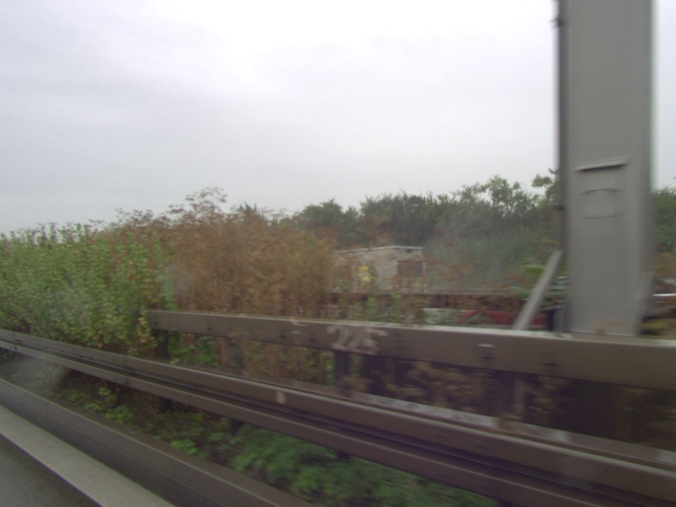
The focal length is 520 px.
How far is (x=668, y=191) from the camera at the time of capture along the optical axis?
1030 inches

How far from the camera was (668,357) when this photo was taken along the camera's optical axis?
75.2 inches

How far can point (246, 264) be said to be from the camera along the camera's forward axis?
19.3 ft

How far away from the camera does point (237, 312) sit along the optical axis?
201 inches

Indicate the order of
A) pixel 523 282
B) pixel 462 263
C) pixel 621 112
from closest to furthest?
1. pixel 621 112
2. pixel 523 282
3. pixel 462 263

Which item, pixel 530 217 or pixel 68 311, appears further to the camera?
pixel 530 217

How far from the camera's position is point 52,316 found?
20.1 feet

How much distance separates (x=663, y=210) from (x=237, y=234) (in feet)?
86.7

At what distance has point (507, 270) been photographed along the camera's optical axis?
17.3 feet

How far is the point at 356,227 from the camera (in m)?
6.12

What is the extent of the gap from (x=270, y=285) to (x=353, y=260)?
120 centimetres

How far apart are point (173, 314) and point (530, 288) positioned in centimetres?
350

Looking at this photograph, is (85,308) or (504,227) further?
(504,227)

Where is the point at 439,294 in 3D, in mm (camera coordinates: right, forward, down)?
(645, 3215, 255)

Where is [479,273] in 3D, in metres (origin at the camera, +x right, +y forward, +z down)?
(1.54, 5.54, 0.21)

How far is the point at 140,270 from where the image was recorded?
624cm

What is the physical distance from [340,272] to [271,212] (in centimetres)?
102

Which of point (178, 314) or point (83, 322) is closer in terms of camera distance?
point (178, 314)

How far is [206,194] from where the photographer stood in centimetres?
676

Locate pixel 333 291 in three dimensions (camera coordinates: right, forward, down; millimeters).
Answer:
(-36, 5332, 383)

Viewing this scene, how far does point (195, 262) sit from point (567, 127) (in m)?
3.91

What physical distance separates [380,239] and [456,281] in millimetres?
956

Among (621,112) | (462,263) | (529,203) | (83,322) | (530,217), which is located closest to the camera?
(621,112)
